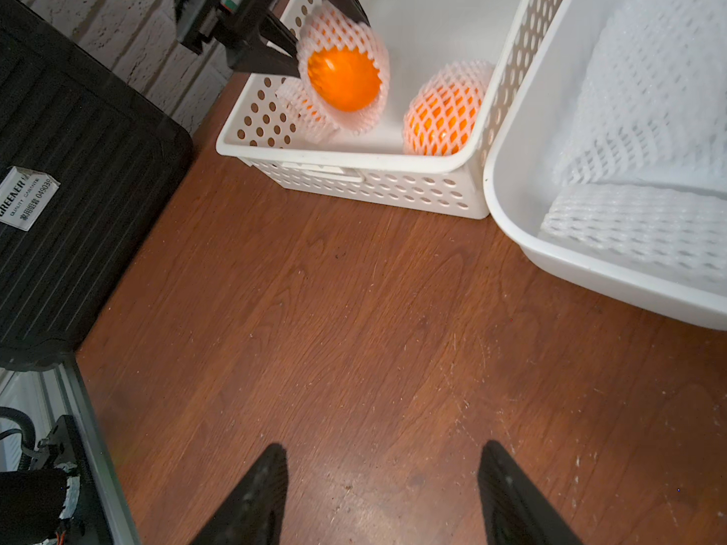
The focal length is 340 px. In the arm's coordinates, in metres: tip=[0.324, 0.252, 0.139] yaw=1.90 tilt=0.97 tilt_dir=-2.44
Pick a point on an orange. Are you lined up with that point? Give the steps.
Orange: pixel (342, 71)
Going straight down, the gripper lands at: (485, 446)
Gap right in the picture ≈ -0.055 m
Gap up in the picture ≈ 0.221 m
Picture right, in the arm's axes = (cos(yaw), sin(yaw)) = (cos(1.90), sin(1.90)) = (-0.323, 0.946)
Picture up, in the arm's axes = (-sin(yaw), cos(yaw)) = (-0.946, -0.323)
Move = gap right · picture right + gap up · picture up = -0.055 · (-0.323, 0.946) + 0.221 · (-0.946, -0.323) = (-0.191, -0.123) m
Goal = tip + move = (0.324, 0.252) + (-0.191, -0.123) = (0.133, 0.129) m
Length of the move = √((-0.191)² + (-0.123)²) = 0.227 m
Lined up (within 0.02 m)? 0.227 ≥ 0.02, so no
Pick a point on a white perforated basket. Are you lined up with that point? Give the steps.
White perforated basket: pixel (442, 20)
Going straight down, the gripper lands at: (485, 446)
Gap right in the picture ≈ -0.002 m
Gap up in the picture ≈ 0.358 m
Picture right, in the arm's axes = (cos(yaw), sin(yaw)) = (cos(1.90), sin(1.90)) = (-0.323, 0.946)
Picture up, in the arm's axes = (-sin(yaw), cos(yaw)) = (-0.946, -0.323)
Move = gap right · picture right + gap up · picture up = -0.002 · (-0.323, 0.946) + 0.358 · (-0.946, -0.323) = (-0.338, -0.118) m
Goal = tip + move = (0.324, 0.252) + (-0.338, -0.118) = (-0.014, 0.134) m
Length of the move = √((-0.338)² + (-0.118)²) = 0.358 m
Lined up (within 0.02 m)? 0.358 ≥ 0.02, so no
